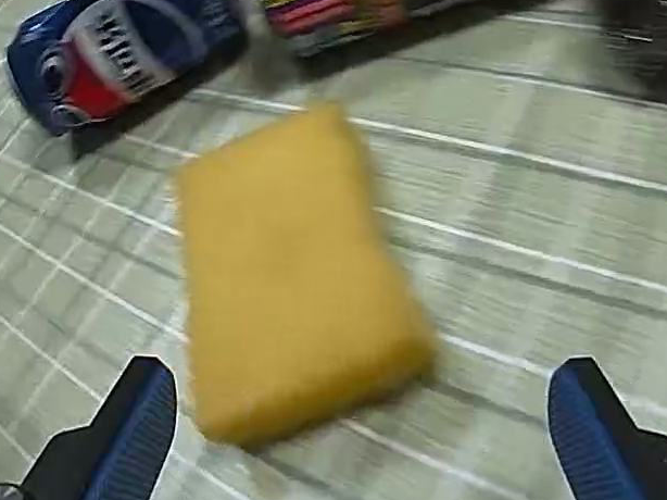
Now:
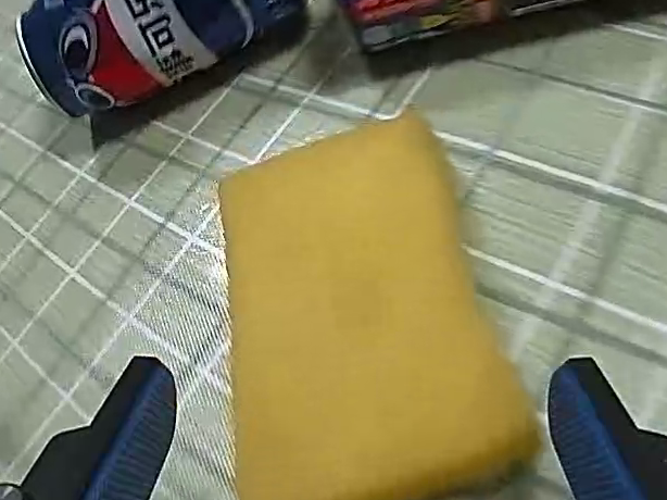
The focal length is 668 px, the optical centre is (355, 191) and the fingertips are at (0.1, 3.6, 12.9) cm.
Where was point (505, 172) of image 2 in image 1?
[411, 145]
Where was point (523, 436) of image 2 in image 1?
[420, 348]
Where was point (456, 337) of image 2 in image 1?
[365, 272]
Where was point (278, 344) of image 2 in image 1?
[224, 292]
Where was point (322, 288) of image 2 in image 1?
[257, 249]
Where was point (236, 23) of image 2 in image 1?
[186, 44]
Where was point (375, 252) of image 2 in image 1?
[300, 216]
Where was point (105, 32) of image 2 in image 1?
[76, 59]
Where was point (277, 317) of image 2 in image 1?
[223, 272]
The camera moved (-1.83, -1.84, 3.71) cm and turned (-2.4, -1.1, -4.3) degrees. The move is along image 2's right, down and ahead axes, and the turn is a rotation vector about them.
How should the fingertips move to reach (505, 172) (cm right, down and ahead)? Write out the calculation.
Same point in image 1: (411, 145)
Lens distortion: small
Without the rotation = (411, 145) rotated by (2.4, 1.1, 4.3) degrees = (429, 122)
Disparity in x = 429 - 505 = -76 px
Pixels from centre = 429 - 355 = 74 px
Depth = (focal length * move right - pixels from centre * move ahead) / disparity = (668 * (-1.83) - 74 * 3.71) / (-76) = (-1222.44 - 274.54) / (-76) = -1496.98 / (-76) = 19.7 cm
Right of the camera = (x - centre x) * depth / focal length = (505 - 355) * 19.7 / 668 = 4.4 cm
Down from the camera = (y - centre y) * depth / focal length = (172 - 191) * 19.7 / 668 = -0.6 cm
From the fingertips = (right, down, depth) - fingertips = (4.4, -0.6, 19.7) - (0.1, 3.6, 12.9) = (4.3, -4.2, 6.8) cm
Between the fingers? no
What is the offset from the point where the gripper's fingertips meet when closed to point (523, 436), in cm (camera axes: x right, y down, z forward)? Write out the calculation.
Same point in image 1: (420, 348)
Lens distortion: too large to triangulate
Depth by eye ~ 13.6 cm
Right of the camera ~ 3.7 cm
Down from the camera ~ 5.4 cm
From the fingertips = (right, down, depth) - fingertips = (3.7, 5.4, 13.6) - (0.1, 3.6, 12.9) = (3.6, 1.8, 0.7) cm
Between the fingers? no
